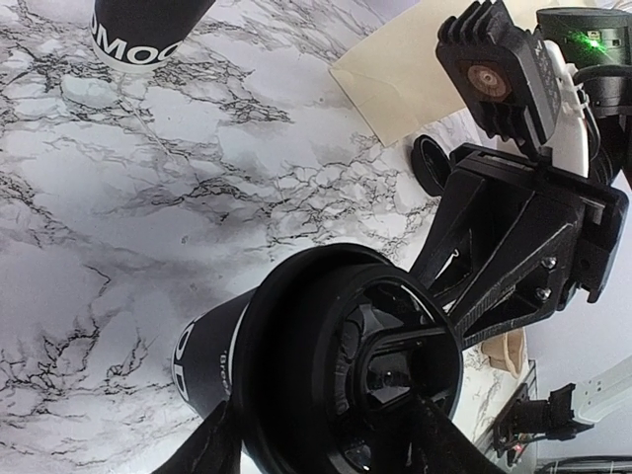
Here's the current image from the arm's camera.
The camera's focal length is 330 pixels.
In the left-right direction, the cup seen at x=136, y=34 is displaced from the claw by 106 millimeters to the left.
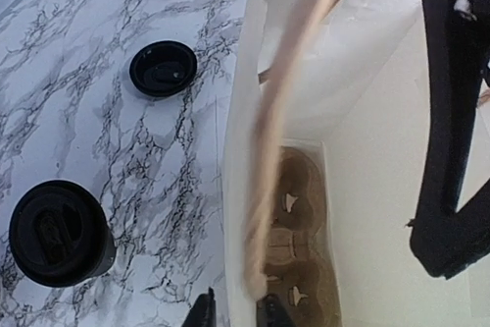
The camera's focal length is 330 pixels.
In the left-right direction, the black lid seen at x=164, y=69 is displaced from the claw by 100 millimeters to the left.
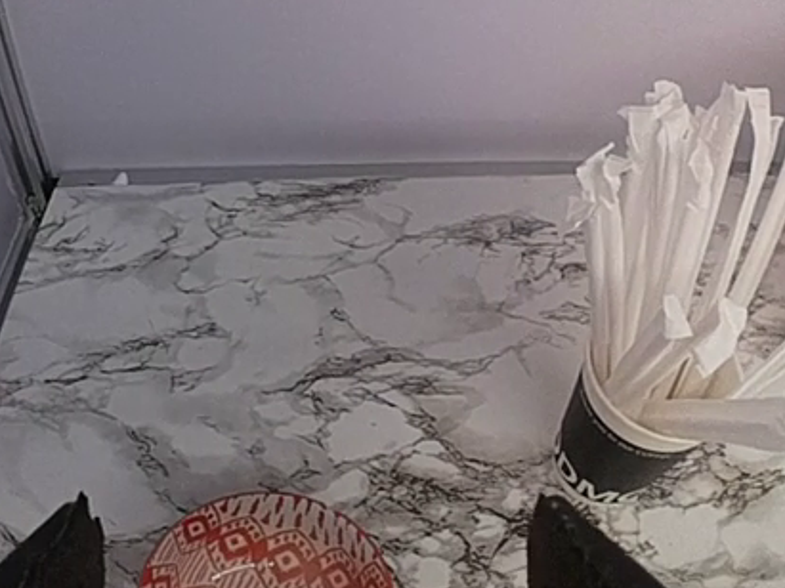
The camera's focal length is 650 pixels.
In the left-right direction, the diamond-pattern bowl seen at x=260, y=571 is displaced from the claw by 26 millimeters to the left.
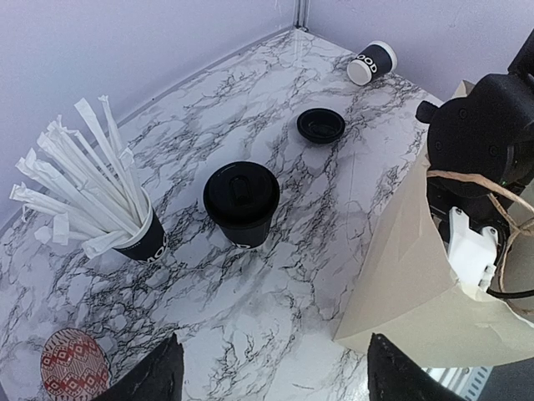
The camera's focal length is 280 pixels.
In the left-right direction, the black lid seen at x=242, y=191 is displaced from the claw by 35 millimeters to the left.
